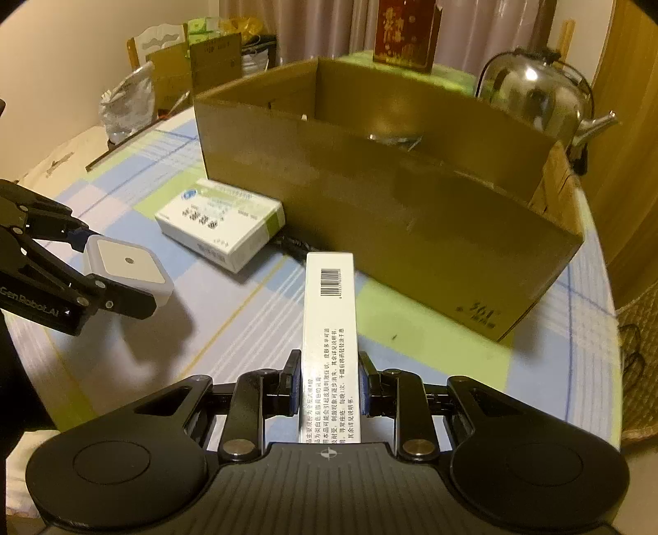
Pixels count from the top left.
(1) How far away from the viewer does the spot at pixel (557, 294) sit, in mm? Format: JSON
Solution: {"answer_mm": 276}
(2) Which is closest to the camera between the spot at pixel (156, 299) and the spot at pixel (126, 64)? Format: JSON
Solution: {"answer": "spot at pixel (156, 299)"}
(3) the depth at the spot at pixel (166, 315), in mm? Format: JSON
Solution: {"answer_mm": 234}
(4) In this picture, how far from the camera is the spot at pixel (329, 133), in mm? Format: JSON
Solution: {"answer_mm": 193}
